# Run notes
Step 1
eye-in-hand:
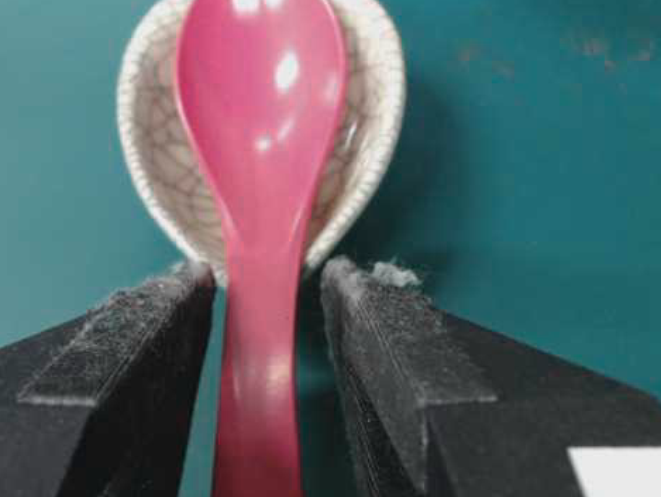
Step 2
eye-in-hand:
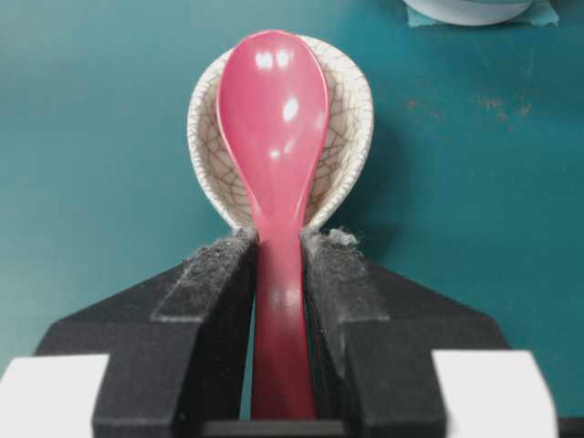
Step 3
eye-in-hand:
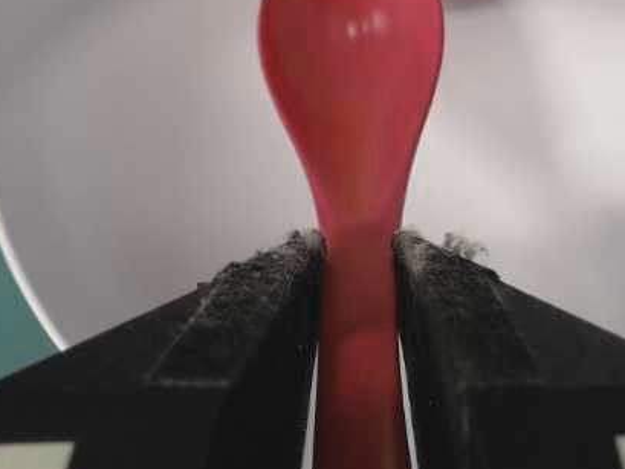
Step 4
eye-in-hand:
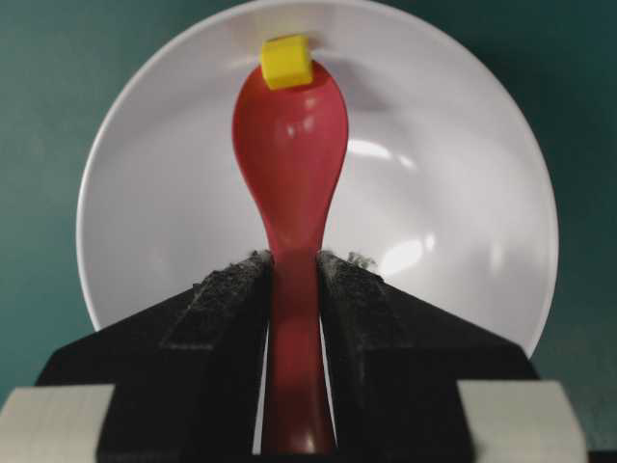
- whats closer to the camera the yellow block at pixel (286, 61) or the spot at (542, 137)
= yellow block at pixel (286, 61)
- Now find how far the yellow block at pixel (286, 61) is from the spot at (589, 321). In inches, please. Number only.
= 6.0
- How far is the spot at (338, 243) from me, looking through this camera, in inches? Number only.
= 9.6
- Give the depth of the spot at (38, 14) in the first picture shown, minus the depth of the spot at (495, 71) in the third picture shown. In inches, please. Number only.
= 1.4
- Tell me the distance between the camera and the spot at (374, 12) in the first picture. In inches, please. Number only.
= 8.0
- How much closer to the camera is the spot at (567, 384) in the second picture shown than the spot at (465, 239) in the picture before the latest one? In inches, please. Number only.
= 2.2
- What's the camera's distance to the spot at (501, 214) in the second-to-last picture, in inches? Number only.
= 8.7
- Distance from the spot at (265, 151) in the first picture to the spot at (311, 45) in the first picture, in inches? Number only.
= 1.0
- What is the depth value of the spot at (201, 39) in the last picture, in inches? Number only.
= 7.6
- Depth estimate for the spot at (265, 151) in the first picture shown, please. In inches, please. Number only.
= 7.5
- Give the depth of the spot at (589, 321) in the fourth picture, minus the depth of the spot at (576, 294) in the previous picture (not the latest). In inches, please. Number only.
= 1.3
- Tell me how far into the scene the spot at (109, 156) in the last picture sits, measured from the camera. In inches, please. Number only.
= 8.1
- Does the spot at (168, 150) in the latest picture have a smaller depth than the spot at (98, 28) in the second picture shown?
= yes
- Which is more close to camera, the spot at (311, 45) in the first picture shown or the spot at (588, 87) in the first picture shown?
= spot at (311, 45) in the first picture shown
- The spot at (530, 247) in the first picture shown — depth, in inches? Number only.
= 8.0
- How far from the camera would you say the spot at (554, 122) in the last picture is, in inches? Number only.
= 9.2
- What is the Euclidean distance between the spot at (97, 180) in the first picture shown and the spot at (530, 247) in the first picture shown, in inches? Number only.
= 4.0
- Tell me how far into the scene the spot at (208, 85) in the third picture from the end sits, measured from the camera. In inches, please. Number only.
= 8.0
